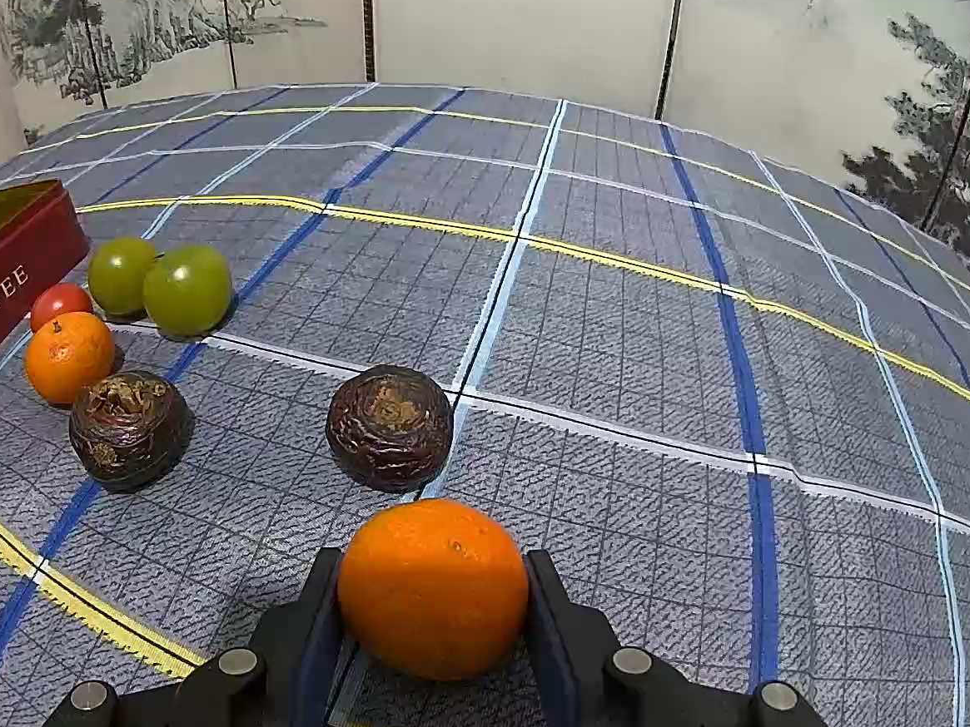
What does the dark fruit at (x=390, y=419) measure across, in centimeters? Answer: 3
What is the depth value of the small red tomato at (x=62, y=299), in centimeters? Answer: 17
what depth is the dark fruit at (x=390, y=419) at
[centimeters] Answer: 13
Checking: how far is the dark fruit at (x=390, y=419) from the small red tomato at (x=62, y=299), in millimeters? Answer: 159
